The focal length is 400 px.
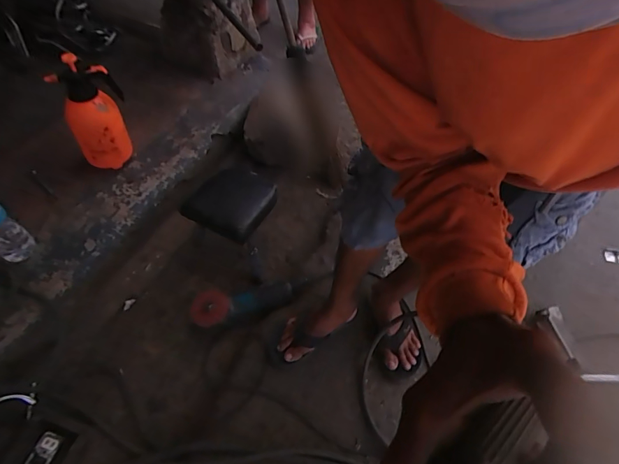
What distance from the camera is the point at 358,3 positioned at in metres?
0.25

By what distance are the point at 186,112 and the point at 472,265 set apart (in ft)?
4.68

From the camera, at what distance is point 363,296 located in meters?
1.07

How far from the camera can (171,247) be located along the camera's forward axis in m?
1.25

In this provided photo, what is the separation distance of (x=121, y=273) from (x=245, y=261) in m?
0.35

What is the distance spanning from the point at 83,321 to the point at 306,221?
2.349 ft

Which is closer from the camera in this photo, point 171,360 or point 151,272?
point 171,360

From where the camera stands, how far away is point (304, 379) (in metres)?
0.97

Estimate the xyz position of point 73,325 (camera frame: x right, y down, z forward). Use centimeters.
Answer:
(-60.8, 24.2, 102.7)

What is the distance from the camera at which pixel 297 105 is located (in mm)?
1602

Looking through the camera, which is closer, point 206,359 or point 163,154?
point 206,359

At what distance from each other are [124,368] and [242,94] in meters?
1.08

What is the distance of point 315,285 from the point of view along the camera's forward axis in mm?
1110

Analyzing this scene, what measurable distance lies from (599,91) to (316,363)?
35.32 inches

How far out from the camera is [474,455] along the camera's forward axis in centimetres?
21.6

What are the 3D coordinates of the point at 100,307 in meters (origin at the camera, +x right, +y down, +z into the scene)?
(-0.575, 0.207, 1.100)

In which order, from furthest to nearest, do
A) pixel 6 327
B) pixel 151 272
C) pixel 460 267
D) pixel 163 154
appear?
pixel 163 154
pixel 151 272
pixel 6 327
pixel 460 267

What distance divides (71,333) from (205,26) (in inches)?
44.83

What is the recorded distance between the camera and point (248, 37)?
1.09m

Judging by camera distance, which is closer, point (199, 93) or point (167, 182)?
point (167, 182)

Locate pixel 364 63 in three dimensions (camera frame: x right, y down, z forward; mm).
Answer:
(39, -119, 282)

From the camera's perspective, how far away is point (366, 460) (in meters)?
0.87

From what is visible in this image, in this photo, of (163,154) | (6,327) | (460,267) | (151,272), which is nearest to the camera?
(460,267)
